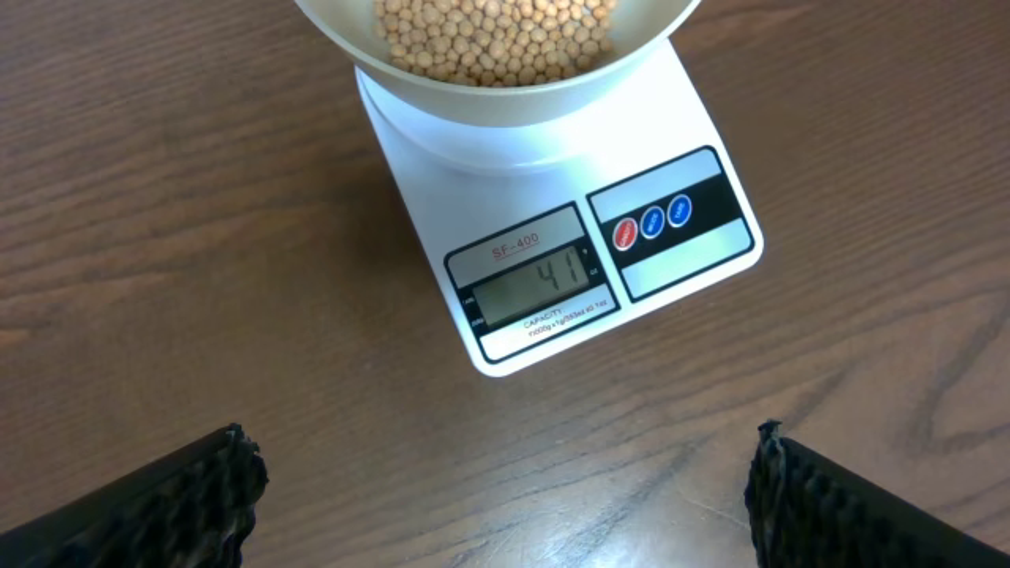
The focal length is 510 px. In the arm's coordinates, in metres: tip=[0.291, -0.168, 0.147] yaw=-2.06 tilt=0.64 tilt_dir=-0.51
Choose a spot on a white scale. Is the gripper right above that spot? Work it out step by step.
White scale: at (584, 215)
Spot straight below the gripper: (501, 414)
Error right in the picture ≈ 0.038 m
Error up in the picture ≈ 0.094 m
Picture right, in the arm's axes = (cos(yaw), sin(yaw)) = (cos(-2.06), sin(-2.06)) = (-0.470, -0.883)
Picture up, in the arm's axes = (-sin(yaw), cos(yaw)) = (0.883, -0.470)
Move = error right × picture right + error up × picture up = 0.038 × (-0.470, -0.883) + 0.094 × (0.883, -0.470) = (0.065, -0.078) m
Goal = tip + move = (0.291, -0.168) + (0.065, -0.078) = (0.356, -0.246) m
Distance to move = √(0.065² + (-0.078)²) = 0.102 m
Lined up (within 0.02 m)? 0.102 ≥ 0.02, so no
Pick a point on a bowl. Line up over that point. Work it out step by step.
Bowl: at (531, 103)
Spot straight below the gripper: (501, 414)
Error right in the picture ≈ 0.008 m
Error up in the picture ≈ 0.108 m
Picture right, in the arm's axes = (cos(yaw), sin(yaw)) = (cos(-2.06), sin(-2.06)) = (-0.470, -0.883)
Picture up, in the arm's axes = (-sin(yaw), cos(yaw)) = (0.883, -0.470)
Move = error right × picture right + error up × picture up = 0.008 × (-0.470, -0.883) + 0.108 × (0.883, -0.470) = (0.092, -0.058) m
Goal = tip + move = (0.291, -0.168) + (0.092, -0.058) = (0.383, -0.226) m
Distance to move = √(0.092² + (-0.058)²) = 0.109 m
Lined up already (within 0.02 m)? 0.109 ≥ 0.02, so no
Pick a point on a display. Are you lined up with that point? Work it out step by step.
Display: at (548, 278)
Spot straight below the gripper: (501, 414)
Error right in the picture ≈ 0.022 m
Error up in the picture ≈ 0.064 m
Picture right, in the arm's axes = (cos(yaw), sin(yaw)) = (cos(-2.06), sin(-2.06)) = (-0.470, -0.883)
Picture up, in the arm's axes = (-sin(yaw), cos(yaw)) = (0.883, -0.470)
Move = error right × picture right + error up × picture up = 0.022 × (-0.470, -0.883) + 0.064 × (0.883, -0.470) = (0.046, -0.050) m
Goal = tip + move = (0.291, -0.168) + (0.046, -0.050) = (0.337, -0.218) m
Distance to move = √(0.046² + (-0.050)²) = 0.068 m
Lined up (within 0.02 m)? 0.068 ≥ 0.02, so no
